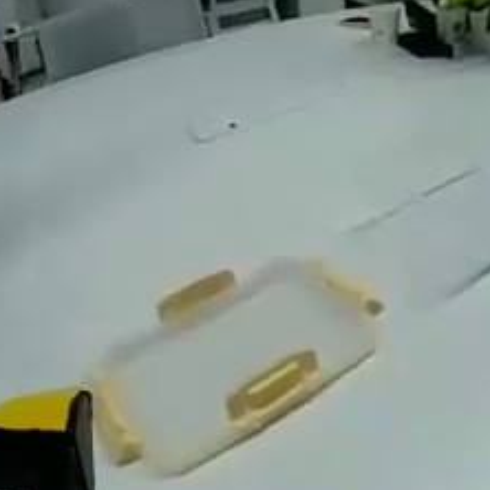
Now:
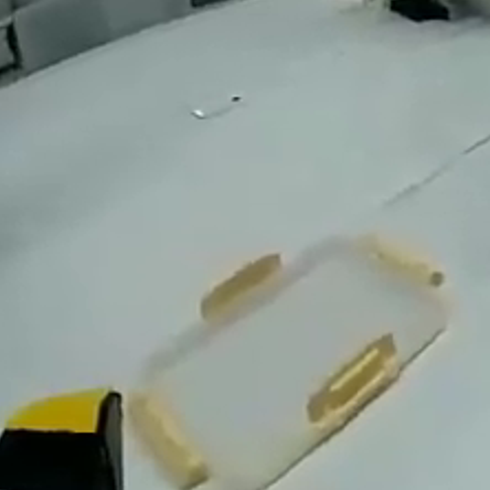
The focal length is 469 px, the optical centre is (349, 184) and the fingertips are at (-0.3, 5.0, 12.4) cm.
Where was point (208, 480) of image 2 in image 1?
[140, 459]
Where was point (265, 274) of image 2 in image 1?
[219, 288]
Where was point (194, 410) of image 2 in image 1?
[139, 399]
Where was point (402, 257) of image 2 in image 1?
[344, 283]
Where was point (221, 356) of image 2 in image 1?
[174, 357]
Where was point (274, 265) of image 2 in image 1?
[227, 281]
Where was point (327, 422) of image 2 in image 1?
[247, 422]
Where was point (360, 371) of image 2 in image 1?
[279, 380]
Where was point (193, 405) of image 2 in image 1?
[139, 394]
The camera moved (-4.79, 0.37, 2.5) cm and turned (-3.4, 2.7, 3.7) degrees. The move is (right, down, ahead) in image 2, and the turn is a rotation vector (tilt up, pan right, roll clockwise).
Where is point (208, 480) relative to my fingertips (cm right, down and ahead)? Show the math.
In image 1: (140, 459)
Lens distortion: too large to triangulate
Depth by eye ~ 19.2 cm
Right of the camera ~ -7.0 cm
Down from the camera ~ 14.8 cm
From the fingertips = (right, down, depth) - fingertips = (-7.0, 14.8, 19.2) - (-0.3, 5.0, 12.4) = (-6.7, 9.8, 6.8) cm
If I closed now, would that point be between the fingertips? no
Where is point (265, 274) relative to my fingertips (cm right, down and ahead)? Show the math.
In image 1: (219, 288)
Lens distortion: too large to triangulate
Depth by eye ~ 28.6 cm
Right of the camera ~ -5.2 cm
Down from the camera ~ 5.7 cm
From the fingertips = (right, down, depth) - fingertips = (-5.2, 5.7, 28.6) - (-0.3, 5.0, 12.4) = (-4.9, 0.7, 16.2) cm
If I closed now, would that point be between the fingertips? no
